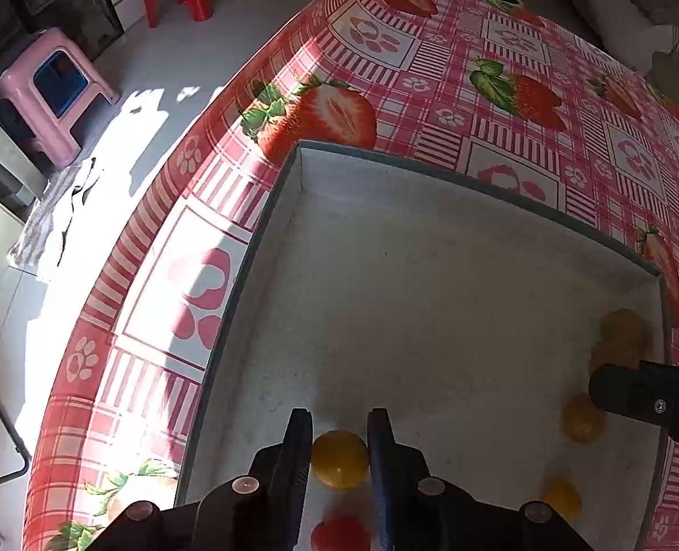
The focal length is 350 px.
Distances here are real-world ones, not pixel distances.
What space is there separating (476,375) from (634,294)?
4.64 inches

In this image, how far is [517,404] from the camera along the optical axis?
0.137 meters

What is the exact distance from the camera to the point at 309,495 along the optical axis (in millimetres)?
119

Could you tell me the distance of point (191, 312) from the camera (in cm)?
14.4

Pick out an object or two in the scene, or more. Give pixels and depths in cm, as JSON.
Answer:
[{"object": "round red cherry tomato", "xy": [340, 539], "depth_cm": 9.9}, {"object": "small round yellow cherry tomato", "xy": [339, 458], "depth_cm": 10.6}]

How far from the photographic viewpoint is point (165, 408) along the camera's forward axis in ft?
0.424

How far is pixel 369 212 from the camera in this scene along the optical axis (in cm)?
17.1

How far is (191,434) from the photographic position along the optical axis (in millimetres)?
101

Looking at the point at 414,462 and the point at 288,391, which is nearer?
the point at 414,462

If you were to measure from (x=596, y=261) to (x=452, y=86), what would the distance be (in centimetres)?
16.2

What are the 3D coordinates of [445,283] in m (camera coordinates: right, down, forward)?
(0.049, 0.003, 0.158)

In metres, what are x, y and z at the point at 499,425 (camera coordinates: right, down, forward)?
(0.072, 0.064, 0.133)

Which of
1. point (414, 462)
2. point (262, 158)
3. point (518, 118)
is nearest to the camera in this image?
point (414, 462)

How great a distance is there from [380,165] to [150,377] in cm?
13.4

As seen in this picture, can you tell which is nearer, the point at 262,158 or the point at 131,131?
the point at 262,158

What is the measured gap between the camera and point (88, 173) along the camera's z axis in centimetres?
90.1

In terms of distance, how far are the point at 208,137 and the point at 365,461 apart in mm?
151

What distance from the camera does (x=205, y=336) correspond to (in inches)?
5.65
